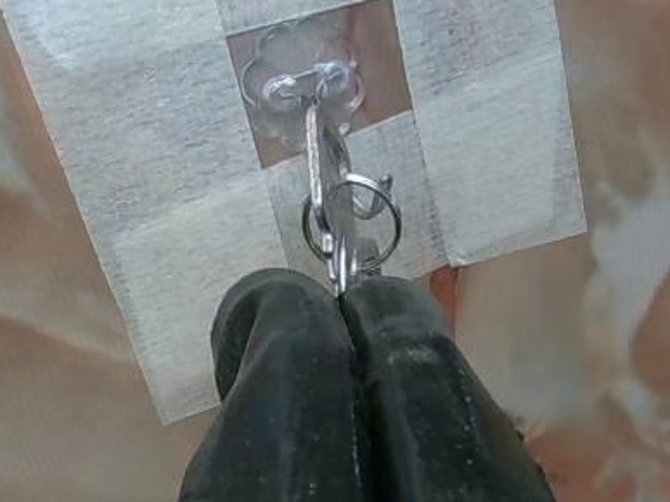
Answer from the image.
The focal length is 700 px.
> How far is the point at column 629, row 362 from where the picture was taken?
170 mm
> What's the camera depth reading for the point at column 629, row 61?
146 mm
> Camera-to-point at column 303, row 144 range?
127 mm
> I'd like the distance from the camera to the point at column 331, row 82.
125 mm
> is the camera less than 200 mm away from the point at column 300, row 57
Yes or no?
Yes
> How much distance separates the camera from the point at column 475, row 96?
135 mm
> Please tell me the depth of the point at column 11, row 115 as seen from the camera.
110 mm
